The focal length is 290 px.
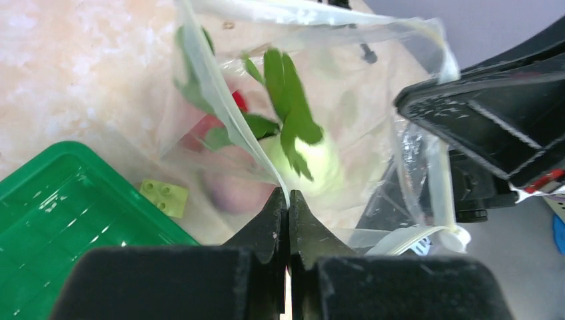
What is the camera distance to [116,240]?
0.28 metres

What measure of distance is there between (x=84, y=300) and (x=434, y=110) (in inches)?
6.68

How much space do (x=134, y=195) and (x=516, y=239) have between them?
26.49 inches

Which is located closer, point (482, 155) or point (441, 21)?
point (482, 155)

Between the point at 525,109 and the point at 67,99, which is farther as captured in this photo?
the point at 67,99

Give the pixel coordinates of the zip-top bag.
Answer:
[347, 120]

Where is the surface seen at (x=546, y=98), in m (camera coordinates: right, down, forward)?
(0.137, -0.033, 0.151)

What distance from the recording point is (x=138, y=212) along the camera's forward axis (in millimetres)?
250

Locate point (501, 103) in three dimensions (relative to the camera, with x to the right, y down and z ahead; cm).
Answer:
(11.6, -3.1, 15.5)

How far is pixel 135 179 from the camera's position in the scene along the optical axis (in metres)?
0.30

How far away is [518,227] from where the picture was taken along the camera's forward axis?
22.45 inches

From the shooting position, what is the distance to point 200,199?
0.33 metres

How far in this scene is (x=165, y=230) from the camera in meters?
0.26

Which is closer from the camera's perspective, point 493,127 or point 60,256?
point 493,127

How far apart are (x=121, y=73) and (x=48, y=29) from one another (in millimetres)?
78

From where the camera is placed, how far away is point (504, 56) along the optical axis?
0.16 meters

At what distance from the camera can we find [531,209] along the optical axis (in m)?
0.60
